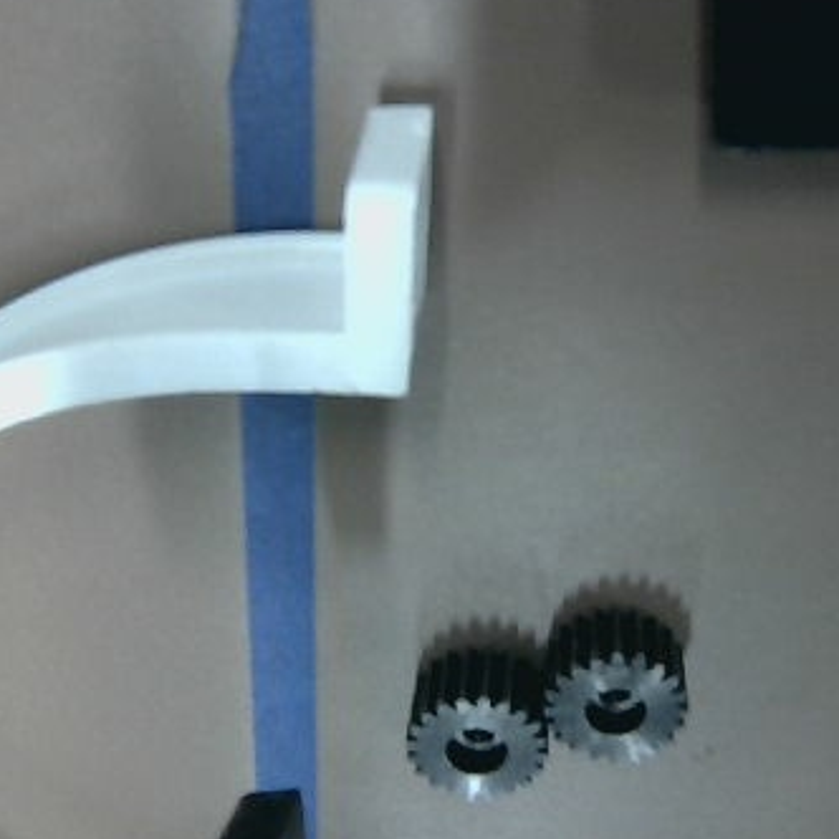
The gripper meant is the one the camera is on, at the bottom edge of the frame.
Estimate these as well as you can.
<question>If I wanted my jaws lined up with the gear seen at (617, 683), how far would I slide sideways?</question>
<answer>Left by 0.2 inches</answer>
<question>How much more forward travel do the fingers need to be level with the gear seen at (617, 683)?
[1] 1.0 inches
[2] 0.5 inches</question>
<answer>[2]</answer>
